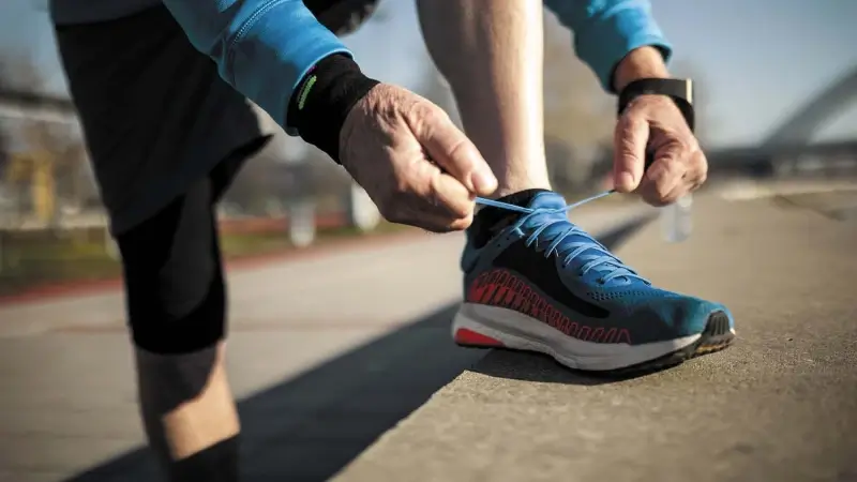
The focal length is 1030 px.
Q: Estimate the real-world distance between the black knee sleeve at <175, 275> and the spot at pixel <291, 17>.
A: 43.6 cm.
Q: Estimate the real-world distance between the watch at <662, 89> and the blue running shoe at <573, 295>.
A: 28.1 cm.
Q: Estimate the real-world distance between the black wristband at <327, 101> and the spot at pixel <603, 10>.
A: 46.8 cm.
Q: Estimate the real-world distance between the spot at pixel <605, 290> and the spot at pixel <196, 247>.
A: 53.1 cm.
